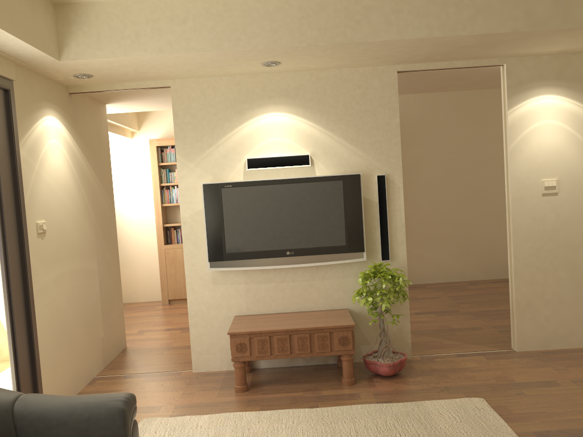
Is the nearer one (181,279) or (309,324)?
(309,324)

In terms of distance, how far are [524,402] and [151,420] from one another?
2.63 metres

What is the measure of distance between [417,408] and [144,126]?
580 cm

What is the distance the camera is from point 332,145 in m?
4.42

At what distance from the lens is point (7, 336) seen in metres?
3.34

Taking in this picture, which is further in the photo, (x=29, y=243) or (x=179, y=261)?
(x=179, y=261)

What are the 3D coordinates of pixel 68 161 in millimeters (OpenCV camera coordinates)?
(-1910, -485, 4326)

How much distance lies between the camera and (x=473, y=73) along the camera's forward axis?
4927 mm

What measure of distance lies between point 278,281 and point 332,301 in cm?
51

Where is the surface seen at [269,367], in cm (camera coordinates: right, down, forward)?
(-20, 134, 453)

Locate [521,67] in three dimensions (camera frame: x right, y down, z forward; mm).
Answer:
(1994, -1307, 4382)

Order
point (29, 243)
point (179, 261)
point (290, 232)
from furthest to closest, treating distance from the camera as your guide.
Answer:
1. point (179, 261)
2. point (290, 232)
3. point (29, 243)

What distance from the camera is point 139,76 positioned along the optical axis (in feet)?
13.7

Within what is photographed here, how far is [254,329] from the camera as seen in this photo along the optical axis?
4.01 meters

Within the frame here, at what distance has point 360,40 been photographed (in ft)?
11.8

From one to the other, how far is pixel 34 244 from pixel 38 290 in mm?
338

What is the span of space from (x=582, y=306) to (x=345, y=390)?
2.33m

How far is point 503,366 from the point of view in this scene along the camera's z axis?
166 inches

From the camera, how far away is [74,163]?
444cm

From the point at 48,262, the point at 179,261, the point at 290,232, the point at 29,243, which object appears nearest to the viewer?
the point at 29,243

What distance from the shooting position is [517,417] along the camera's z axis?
3.31 meters

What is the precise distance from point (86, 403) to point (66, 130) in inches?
106

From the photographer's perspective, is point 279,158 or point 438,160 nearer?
point 279,158
